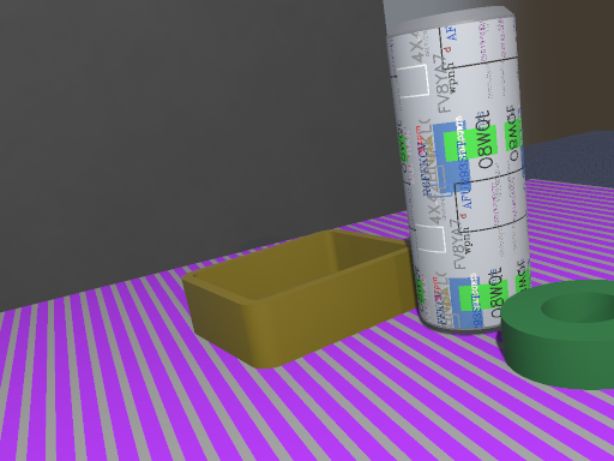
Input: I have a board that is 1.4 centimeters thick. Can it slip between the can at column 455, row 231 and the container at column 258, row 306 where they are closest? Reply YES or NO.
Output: NO
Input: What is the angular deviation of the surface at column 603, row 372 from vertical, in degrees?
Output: 0°
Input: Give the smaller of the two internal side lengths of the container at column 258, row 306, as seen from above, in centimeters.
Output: 7.4 centimeters
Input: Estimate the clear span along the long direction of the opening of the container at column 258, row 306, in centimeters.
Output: 9.1 centimeters
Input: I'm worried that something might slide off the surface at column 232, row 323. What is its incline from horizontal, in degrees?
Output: 90°
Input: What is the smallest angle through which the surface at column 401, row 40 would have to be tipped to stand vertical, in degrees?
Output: 1°
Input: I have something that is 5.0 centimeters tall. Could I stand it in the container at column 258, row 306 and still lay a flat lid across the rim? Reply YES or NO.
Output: NO
